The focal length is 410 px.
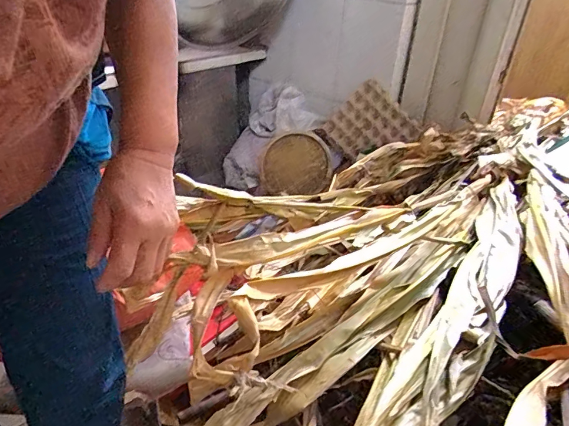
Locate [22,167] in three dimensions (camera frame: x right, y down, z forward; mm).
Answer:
(-229, -40, 362)

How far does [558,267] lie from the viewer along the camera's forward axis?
530 millimetres

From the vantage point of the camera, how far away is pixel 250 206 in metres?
0.64

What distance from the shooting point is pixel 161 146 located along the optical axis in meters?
0.39

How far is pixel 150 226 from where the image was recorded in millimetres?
370

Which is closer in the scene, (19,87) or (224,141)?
(19,87)

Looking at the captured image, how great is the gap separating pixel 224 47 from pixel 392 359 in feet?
5.34

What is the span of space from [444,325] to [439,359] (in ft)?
0.28

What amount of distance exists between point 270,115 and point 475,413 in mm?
1420

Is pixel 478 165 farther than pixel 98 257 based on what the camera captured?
Yes

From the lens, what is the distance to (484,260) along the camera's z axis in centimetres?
70.5

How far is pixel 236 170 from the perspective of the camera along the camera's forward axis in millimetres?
1855

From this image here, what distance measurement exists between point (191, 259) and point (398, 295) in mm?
344

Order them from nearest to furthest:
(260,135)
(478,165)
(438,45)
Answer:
1. (478,165)
2. (438,45)
3. (260,135)

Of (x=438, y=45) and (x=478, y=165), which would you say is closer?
(x=478, y=165)

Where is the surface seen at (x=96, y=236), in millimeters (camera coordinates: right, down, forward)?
(-170, 21, 373)

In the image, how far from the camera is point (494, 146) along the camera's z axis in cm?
118.4

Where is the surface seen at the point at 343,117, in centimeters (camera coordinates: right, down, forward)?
(23.7, -38.4, 166.2)

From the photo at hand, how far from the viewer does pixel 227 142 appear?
189.2 cm

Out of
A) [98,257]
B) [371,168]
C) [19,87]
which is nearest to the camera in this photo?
[19,87]

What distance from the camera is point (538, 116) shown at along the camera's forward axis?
145.0 centimetres

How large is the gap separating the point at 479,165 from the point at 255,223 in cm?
75.6

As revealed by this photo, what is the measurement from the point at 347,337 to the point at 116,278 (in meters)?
0.35
